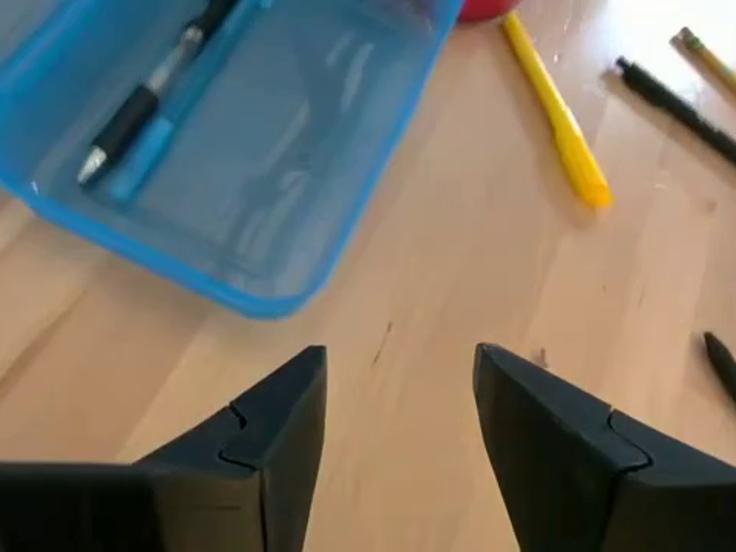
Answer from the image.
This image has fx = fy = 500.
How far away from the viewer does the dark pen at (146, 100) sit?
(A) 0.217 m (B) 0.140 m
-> (A) 0.217 m
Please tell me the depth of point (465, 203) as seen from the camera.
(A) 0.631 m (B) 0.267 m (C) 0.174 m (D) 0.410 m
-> (B) 0.267 m
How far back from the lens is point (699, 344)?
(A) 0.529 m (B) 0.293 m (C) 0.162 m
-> (B) 0.293 m
